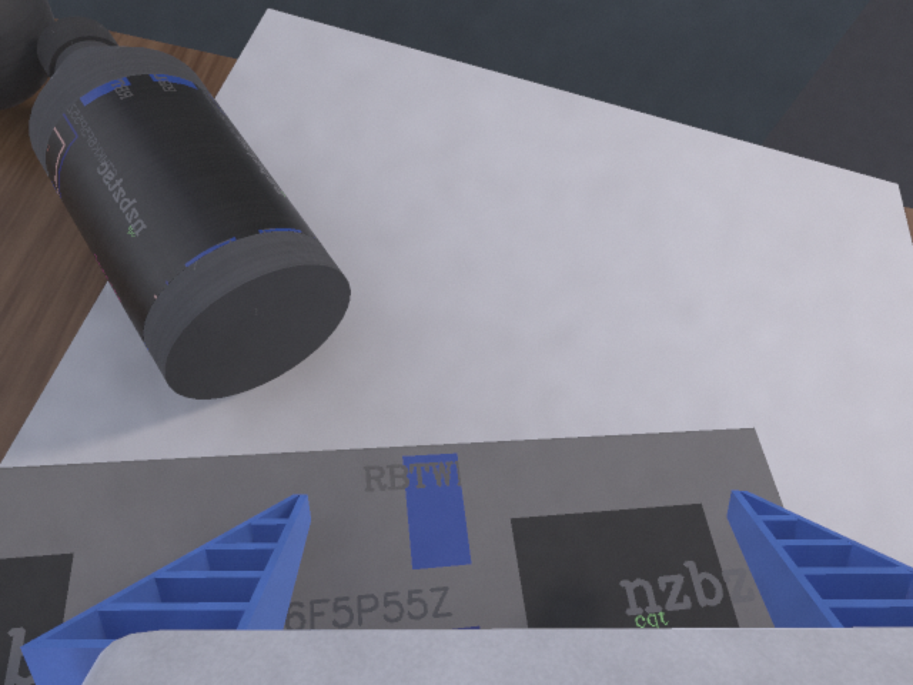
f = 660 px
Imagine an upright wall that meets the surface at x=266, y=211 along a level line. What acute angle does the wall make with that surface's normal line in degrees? 28
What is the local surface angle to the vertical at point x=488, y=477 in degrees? 90
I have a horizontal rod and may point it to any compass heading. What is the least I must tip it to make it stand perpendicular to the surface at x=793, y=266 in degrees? 90
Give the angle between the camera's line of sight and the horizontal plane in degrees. 58
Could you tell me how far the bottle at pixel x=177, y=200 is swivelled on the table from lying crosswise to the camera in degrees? 54
